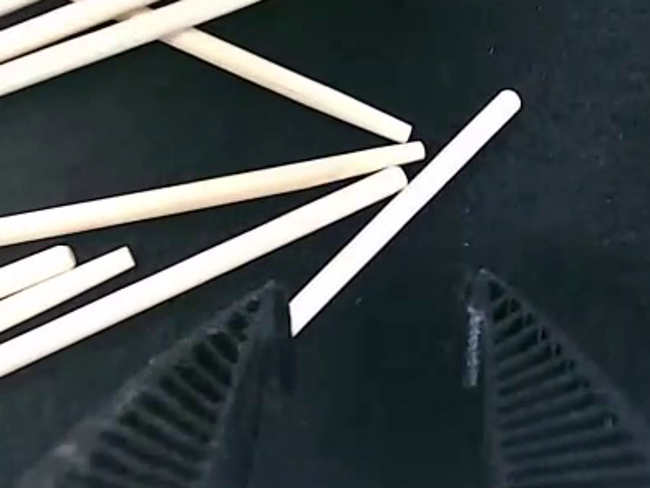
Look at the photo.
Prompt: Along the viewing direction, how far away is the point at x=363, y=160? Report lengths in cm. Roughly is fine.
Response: Roughly 17 cm

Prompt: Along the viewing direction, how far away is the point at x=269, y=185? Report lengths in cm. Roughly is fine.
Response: Roughly 17 cm

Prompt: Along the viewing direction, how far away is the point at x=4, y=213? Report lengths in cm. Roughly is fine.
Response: Roughly 16 cm

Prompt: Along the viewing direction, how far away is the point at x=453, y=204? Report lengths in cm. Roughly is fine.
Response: Roughly 17 cm

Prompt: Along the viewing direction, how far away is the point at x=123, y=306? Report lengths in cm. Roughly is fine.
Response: Roughly 16 cm

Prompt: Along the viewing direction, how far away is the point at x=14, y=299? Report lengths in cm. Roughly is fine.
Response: Roughly 16 cm

